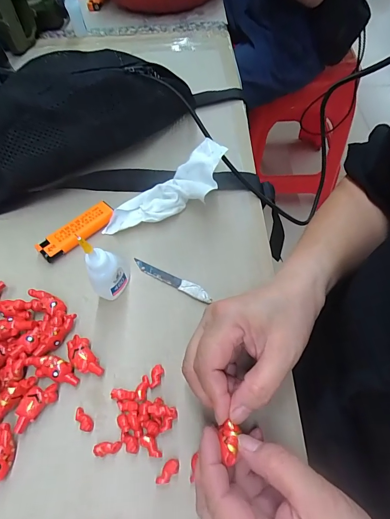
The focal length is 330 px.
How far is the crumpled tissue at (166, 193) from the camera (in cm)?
33.8
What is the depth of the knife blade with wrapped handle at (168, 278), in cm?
30.4
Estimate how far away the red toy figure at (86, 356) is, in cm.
26.7
